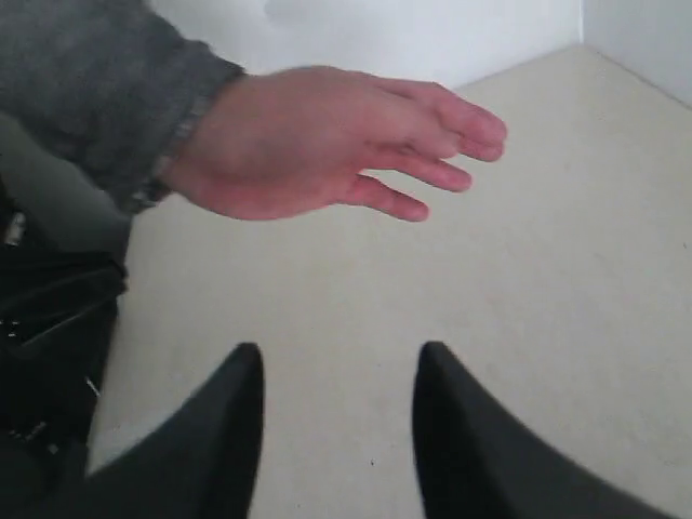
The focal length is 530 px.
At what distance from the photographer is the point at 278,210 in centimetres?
23.3

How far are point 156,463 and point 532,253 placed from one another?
50.5cm

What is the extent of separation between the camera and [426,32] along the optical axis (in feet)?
2.430

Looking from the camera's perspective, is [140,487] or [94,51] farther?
[94,51]

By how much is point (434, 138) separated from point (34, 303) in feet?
0.762

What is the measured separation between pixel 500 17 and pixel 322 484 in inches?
25.21

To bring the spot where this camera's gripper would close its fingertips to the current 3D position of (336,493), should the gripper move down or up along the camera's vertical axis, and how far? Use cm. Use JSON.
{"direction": "down", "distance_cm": 16.2}

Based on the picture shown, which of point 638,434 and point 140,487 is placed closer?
point 140,487

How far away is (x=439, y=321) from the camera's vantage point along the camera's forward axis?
0.501 m

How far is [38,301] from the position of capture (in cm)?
29.6

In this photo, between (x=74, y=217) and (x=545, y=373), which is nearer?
(x=545, y=373)

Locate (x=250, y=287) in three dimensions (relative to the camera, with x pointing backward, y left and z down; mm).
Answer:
(-619, 109, 57)

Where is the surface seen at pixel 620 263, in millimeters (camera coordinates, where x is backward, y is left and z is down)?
(-490, -251, 23)

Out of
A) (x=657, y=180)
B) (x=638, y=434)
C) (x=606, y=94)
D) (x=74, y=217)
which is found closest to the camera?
(x=638, y=434)

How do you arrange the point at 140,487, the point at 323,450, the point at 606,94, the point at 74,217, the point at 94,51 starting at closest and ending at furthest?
1. the point at 140,487
2. the point at 94,51
3. the point at 323,450
4. the point at 606,94
5. the point at 74,217

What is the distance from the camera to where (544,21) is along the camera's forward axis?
0.761m

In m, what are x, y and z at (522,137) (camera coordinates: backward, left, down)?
(-0.677, -0.226, -0.127)

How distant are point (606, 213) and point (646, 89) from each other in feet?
0.791

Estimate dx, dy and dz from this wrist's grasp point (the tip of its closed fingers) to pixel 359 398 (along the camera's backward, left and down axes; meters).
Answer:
(-0.344, -0.014, 0.107)

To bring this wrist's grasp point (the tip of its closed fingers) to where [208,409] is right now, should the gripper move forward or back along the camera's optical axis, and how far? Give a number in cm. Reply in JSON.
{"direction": "back", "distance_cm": 3.4}

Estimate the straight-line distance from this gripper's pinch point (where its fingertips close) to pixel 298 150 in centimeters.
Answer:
12.5

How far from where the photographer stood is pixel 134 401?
536 millimetres

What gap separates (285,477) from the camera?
430 millimetres

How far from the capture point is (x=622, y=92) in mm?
684

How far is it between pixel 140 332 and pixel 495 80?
608 millimetres

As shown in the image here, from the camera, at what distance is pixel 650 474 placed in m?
0.357

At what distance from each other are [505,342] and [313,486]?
0.653 feet
